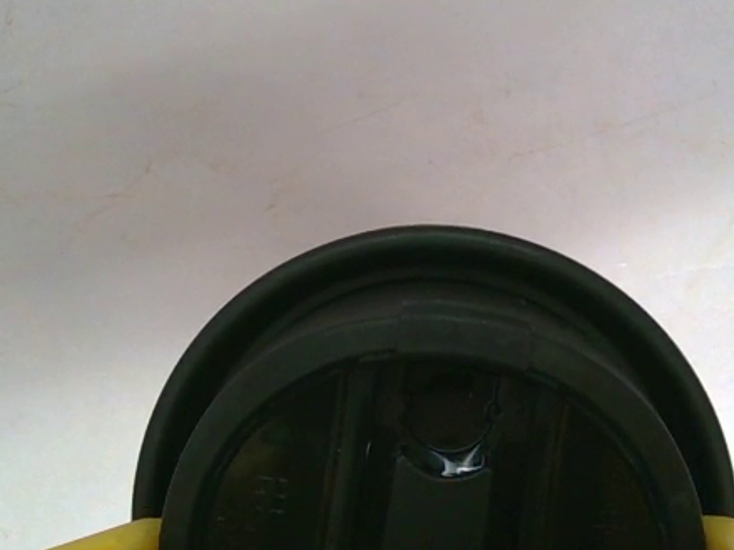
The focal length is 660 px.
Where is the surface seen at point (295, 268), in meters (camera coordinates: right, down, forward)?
(-0.010, -0.001, 0.094)

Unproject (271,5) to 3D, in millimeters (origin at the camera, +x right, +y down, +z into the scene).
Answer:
(-29, -84, 214)

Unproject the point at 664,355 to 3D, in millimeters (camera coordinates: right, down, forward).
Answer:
(43, 12, 92)

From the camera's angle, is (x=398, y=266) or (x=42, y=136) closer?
(x=398, y=266)

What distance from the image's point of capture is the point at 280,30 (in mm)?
214

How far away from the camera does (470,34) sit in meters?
0.205

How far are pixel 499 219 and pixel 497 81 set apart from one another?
0.140 ft

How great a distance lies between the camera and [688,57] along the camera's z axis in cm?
19.6

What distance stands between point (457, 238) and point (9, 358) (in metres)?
0.194

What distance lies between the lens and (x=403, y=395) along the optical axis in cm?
8.0

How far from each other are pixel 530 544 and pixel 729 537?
0.083ft

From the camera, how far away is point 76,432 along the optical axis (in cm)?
22.6

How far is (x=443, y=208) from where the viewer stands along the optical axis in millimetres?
207

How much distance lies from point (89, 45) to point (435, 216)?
4.91 inches

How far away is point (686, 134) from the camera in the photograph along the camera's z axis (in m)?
0.196

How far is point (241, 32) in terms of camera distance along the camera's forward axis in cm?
21.5

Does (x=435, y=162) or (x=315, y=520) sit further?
(x=435, y=162)

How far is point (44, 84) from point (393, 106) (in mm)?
115

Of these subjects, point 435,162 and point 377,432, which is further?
point 435,162

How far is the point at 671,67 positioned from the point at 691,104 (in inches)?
0.50

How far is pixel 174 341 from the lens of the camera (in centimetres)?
22.1
